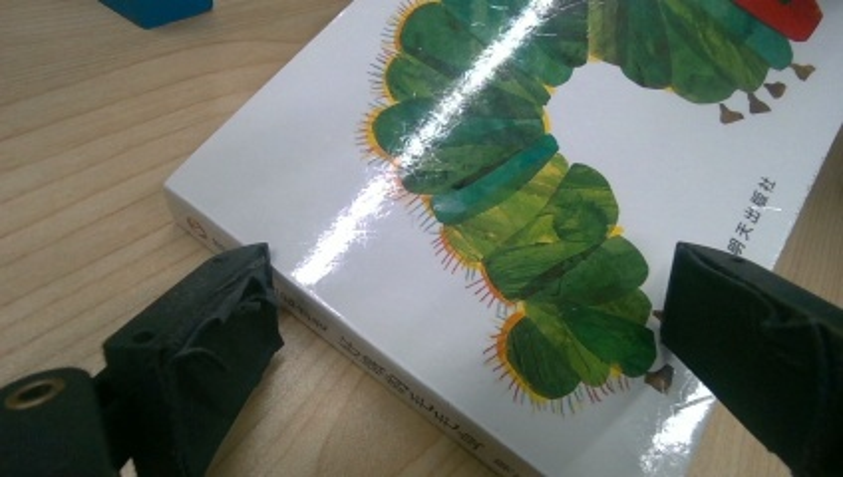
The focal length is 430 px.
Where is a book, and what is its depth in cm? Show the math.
Position in the image: (327, 179)
Endpoints: (199, 238), (786, 238)
Size in pixels = 786 - 199 = 587 px
True size ≈ 14.8 cm
Distance from the camera = focal length * true size / size in pixels = 430 * 14.8 / 587 = 10.8 cm
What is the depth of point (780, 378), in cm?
6.4
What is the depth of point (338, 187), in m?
0.107
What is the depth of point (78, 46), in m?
0.134
